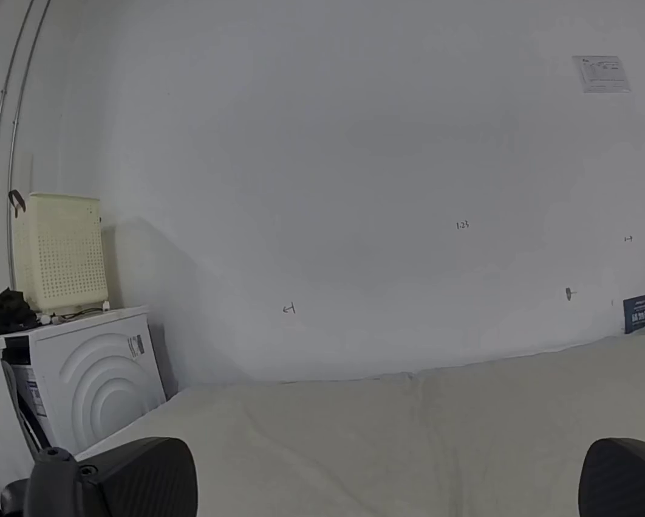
the spot at pixel (601, 162)-to-spot at pixel (157, 64) depth gap ... 0.55 m.
further back: the spot at pixel (384, 483) or the spot at pixel (99, 339) ... The spot at pixel (99, 339).
the spot at pixel (487, 201) depth from viewpoint ... 1.04 m.
the spot at pixel (358, 399) camera range ... 0.90 m.
estimated 3D distance, the spot at pixel (358, 399) to the spot at pixel (157, 64) ... 1.74 m.
range to the spot at pixel (545, 202) ... 0.98 m.
